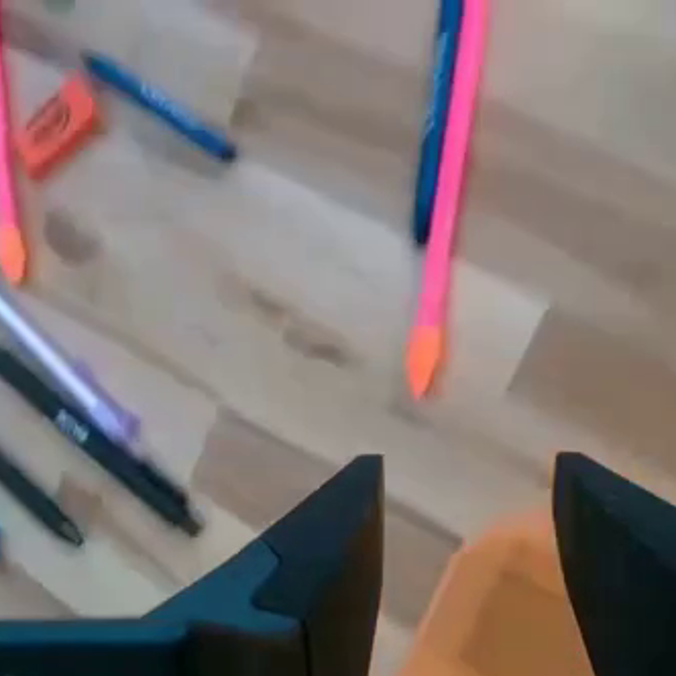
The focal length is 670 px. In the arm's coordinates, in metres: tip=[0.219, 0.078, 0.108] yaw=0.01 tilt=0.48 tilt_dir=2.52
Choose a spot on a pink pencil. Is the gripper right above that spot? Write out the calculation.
Pink pencil: pixel (430, 318)
Going straight down, the gripper lands at: (586, 396)
Error right in the picture ≈ -0.054 m
Error up in the picture ≈ 0.025 m
Picture right, in the arm's axes = (cos(yaw), sin(yaw)) = (cos(0.01), sin(0.01)) = (1.000, 0.010)
Picture up, in the arm's axes = (-sin(yaw), cos(yaw)) = (-0.010, 1.000)
Move = error right * picture right + error up * picture up = -0.054 * (1.000, 0.010) + 0.025 * (-0.010, 1.000) = (-0.054, 0.024) m
Goal = tip + move = (0.219, 0.078) + (-0.054, 0.024) = (0.165, 0.102) m
Distance to move = sqrt((-0.054)^2 + 0.024^2) = 0.059 m
Lined up (within 0.02 m)? 0.059 >= 0.02, so no
